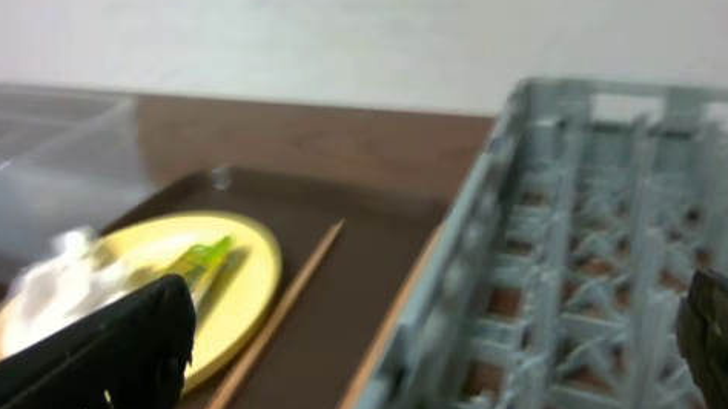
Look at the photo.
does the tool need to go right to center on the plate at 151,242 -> No.
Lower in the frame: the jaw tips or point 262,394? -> Point 262,394.
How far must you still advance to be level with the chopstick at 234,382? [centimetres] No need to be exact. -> 14
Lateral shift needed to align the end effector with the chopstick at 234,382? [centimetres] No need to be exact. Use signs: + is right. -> -12
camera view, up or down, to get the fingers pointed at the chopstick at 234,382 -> down
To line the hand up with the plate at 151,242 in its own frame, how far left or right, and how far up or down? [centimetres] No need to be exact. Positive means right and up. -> (-23, -18)
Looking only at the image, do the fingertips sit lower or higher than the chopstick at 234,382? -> Higher.
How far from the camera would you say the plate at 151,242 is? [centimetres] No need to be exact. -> 41
